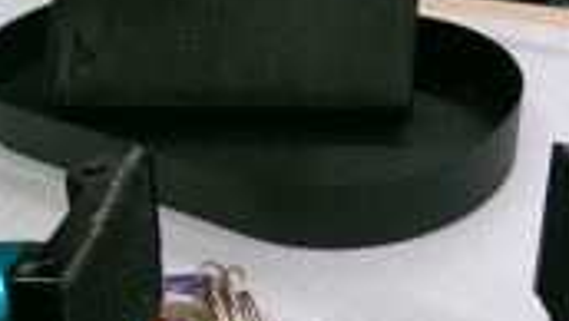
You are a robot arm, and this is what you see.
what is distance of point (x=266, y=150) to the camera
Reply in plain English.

It's roughly 34 cm from the lens.

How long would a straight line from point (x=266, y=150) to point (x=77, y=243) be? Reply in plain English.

It's about 26 cm.

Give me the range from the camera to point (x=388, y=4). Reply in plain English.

Point (x=388, y=4) sits about 33 cm away.

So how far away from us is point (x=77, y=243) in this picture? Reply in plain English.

About 8 cm from the camera.

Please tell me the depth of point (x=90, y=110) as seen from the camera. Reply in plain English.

Close to 37 cm.

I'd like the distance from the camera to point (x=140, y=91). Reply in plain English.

Depth: 36 cm.

